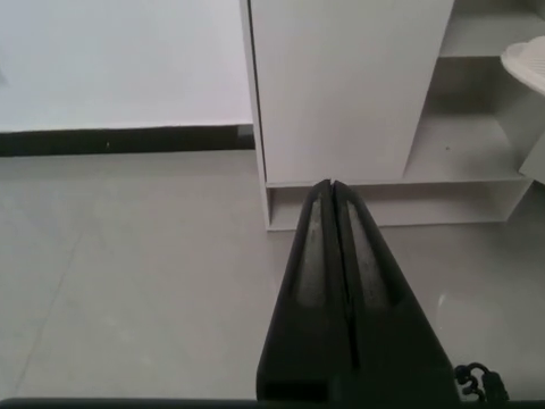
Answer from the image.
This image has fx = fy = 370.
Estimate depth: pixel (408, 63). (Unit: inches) 18.4
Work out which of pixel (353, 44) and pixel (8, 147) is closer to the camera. pixel (353, 44)
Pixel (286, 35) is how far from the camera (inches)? 17.4
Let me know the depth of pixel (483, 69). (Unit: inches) 29.1
